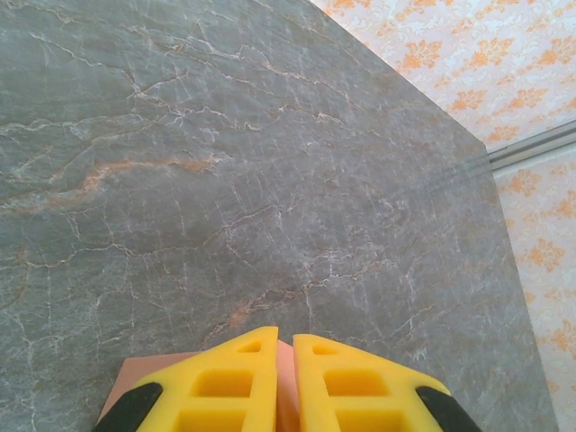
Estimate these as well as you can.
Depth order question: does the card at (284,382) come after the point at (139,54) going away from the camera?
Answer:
No.
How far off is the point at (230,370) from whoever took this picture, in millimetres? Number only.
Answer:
71
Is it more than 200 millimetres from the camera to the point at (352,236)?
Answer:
Yes.
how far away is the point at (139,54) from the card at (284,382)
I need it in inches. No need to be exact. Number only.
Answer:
9
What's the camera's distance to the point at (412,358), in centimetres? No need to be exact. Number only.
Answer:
33
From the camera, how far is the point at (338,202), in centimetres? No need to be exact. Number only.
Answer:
32
